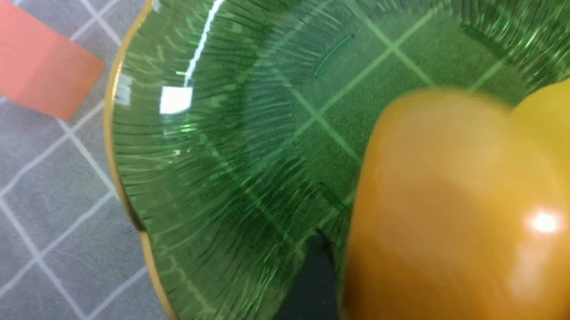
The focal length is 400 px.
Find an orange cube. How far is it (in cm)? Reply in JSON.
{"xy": [40, 75], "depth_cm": 18.7}
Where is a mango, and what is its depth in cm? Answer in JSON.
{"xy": [445, 209], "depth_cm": 8.7}
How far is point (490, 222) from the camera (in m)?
0.083
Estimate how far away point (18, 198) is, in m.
0.211
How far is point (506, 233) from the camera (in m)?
0.082
